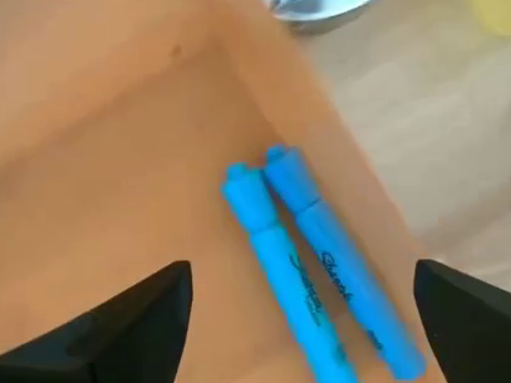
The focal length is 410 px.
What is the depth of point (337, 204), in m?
0.189
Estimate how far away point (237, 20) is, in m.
0.174
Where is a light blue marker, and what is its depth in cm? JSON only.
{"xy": [288, 175], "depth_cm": 16.9}
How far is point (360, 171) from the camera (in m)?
0.188
